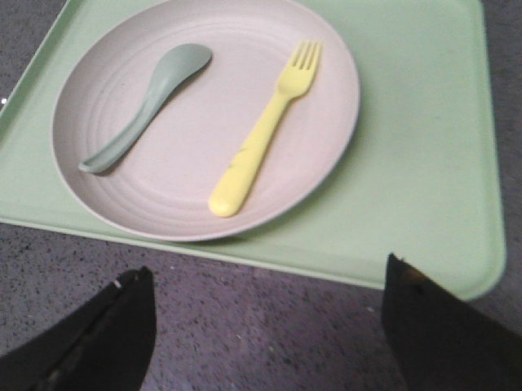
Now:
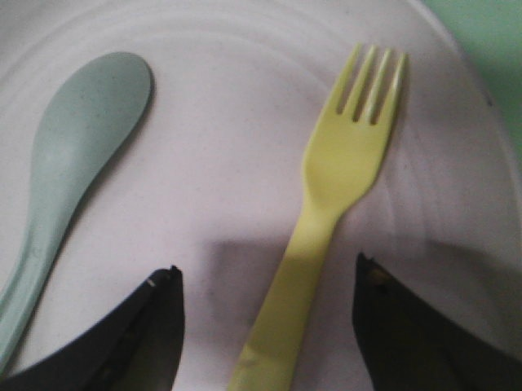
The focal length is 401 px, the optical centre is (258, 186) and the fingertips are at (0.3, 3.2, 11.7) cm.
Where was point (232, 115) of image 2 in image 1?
[246, 69]
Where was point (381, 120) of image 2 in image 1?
[311, 68]
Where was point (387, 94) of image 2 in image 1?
[313, 58]
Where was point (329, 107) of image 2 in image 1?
[289, 64]
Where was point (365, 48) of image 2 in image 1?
[305, 41]
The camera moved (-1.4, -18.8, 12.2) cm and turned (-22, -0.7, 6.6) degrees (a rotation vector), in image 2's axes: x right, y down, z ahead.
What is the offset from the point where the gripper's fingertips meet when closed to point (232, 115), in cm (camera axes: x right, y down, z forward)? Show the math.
Same point in image 1: (246, 69)
Lens distortion: small
With the camera's turn undone = (246, 69) rotated by (22, 0.7, -6.6) degrees = (222, -127)
Parallax in y = -127 - 115 = -242 px
Pixels from centre = -127 - 186 = -313 px
Depth = (focal length × move down - pixels from centre × move ahead) / parallax = (401 × (-18.8) - (-313) × 12.2) / (-242) = (-7538.8 - (-3818.6)) / (-242) = -3720.2 / (-242) = 15.4 cm
Right of the camera = (x - centre x) × depth / focal length = (232 - 258) × 15.4 / 401 = -1.0 cm
Down from the camera = (y - centre y) × depth / focal length = (115 - 186) × 15.4 / 401 = -2.7 cm
From the fingertips = (right, down, depth) - fingertips = (-1.0, -2.7, 15.4) - (0.3, 3.2, 11.7) = (-1.3, -5.9, 3.7) cm
If I closed now, would that point be between the fingertips? no
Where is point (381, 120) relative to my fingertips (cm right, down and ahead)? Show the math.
Same point in image 1: (311, 68)
Lens distortion: small
With the camera's turn undone = (311, 68) rotated by (22, 0.7, -6.6) degrees = (301, -140)
Parallax in y = -140 - 120 = -260 px
Pixels from centre = -140 - 186 = -326 px
Depth = (focal length × move down - pixels from centre × move ahead) / parallax = (401 × (-18.8) - (-326) × 12.2) / (-260) = (-7538.8 - (-3977.2)) / (-260) = -3561.6 / (-260) = 13.7 cm
Right of the camera = (x - centre x) × depth / focal length = (381 - 258) × 13.7 / 401 = 4.2 cm
Down from the camera = (y - centre y) × depth / focal length = (120 - 186) × 13.7 / 401 = -2.3 cm
From the fingertips = (right, down, depth) - fingertips = (4.2, -2.3, 13.7) - (0.3, 3.2, 11.7) = (3.9, -5.5, 2.0) cm
If I closed now, would that point be between the fingertips? no
